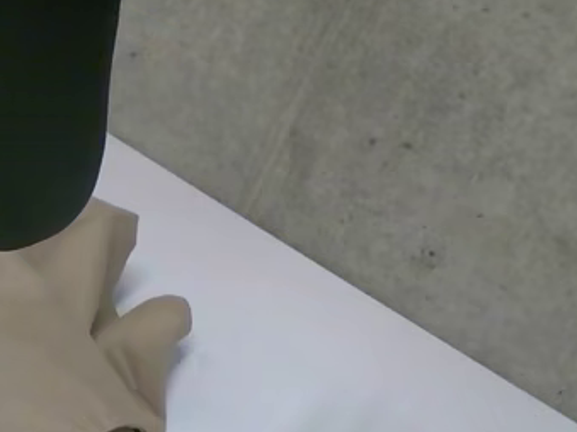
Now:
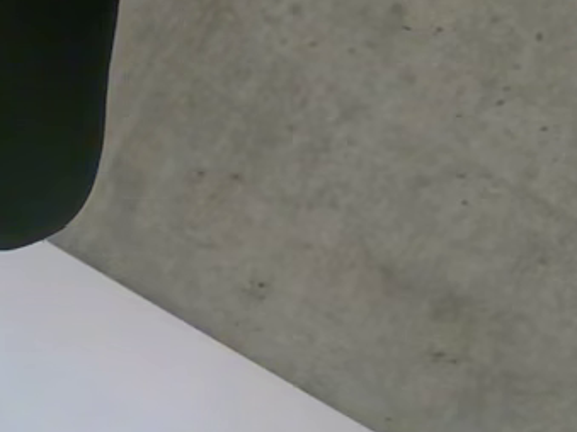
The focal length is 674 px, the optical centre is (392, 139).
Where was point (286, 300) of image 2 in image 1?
[457, 268]
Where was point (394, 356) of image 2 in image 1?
[568, 329]
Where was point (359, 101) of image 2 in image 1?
[534, 66]
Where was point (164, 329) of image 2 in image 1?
[339, 293]
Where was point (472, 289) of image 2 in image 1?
out of view
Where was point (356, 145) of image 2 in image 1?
[531, 112]
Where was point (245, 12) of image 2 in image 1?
out of view
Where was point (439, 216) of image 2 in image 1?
out of view
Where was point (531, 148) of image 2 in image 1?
out of view
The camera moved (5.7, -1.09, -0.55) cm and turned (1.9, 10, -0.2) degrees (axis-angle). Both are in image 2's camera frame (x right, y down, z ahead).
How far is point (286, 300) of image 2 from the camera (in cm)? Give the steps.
Same point in image 1: (457, 268)
Lens distortion: small
Without the rotation = (457, 268) rotated by (-1.9, -10, 0.2) degrees = (339, 291)
Shift in x = 339 - 286 = 53 px
Pixels from centre = 339 - 392 = -53 px
Depth = (focal length · move right - pixels from centre · move ahead) / shift = (674 · 5.7 - (-53) · (-0.55)) / 53 = (3841.8 - 29.15) / 53 = 3812.65 / 53 = 71.9 cm
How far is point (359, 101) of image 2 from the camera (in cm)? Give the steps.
Same point in image 1: (534, 66)
Lens distortion: small
Without the rotation = (534, 66) rotated by (-1.9, -10, 0.2) degrees = (414, 90)
Shift in x = 414 - 359 = 55 px
Pixels from centre = 414 - 392 = 22 px
Depth = (focal length · move right - pixels from centre · move ahead) / shift = (674 · 5.7 - 22 · (-0.55)) / 55 = (3841.8 - (-12.1)) / 55 = 3853.9 / 55 = 70.1 cm
